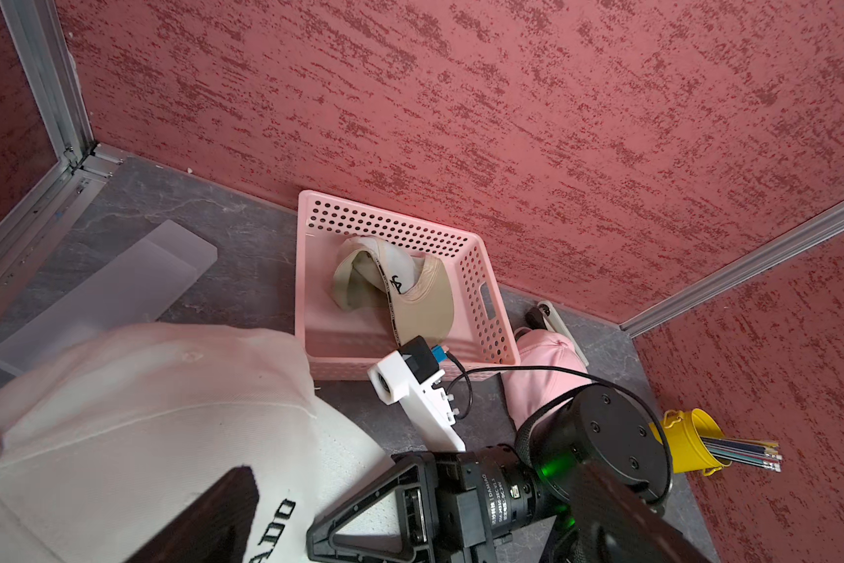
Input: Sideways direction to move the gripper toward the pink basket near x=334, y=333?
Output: left
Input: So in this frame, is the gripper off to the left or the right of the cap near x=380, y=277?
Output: right
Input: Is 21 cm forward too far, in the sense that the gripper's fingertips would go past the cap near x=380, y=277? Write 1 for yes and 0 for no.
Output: 0
